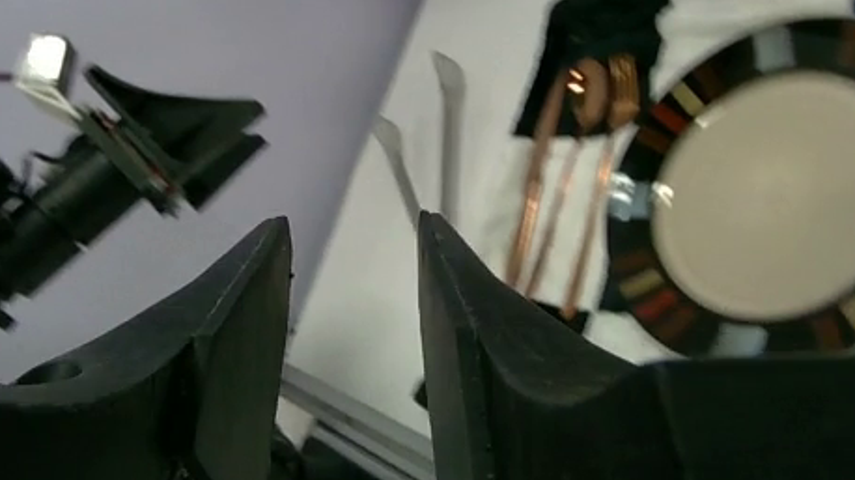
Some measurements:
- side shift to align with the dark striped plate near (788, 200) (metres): 0.247 right
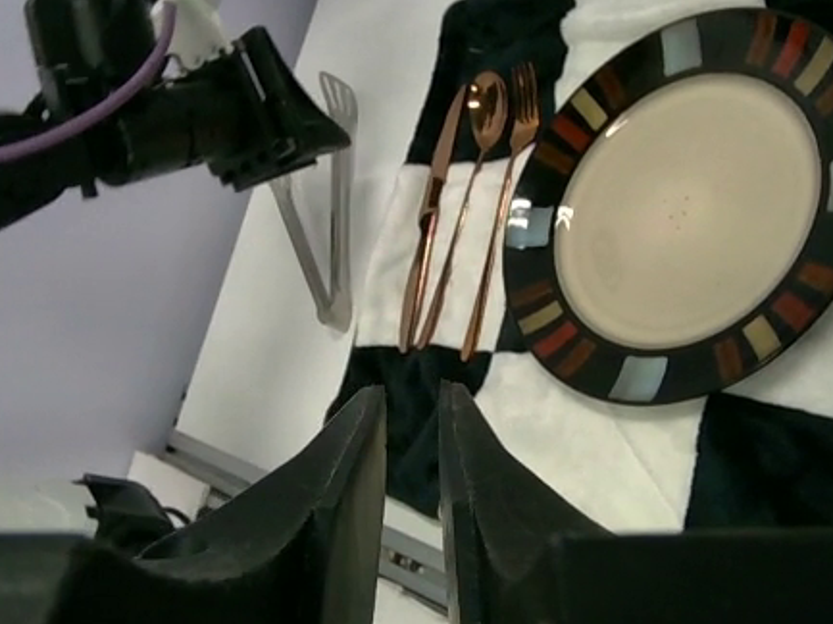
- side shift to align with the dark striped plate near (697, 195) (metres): 0.146 right
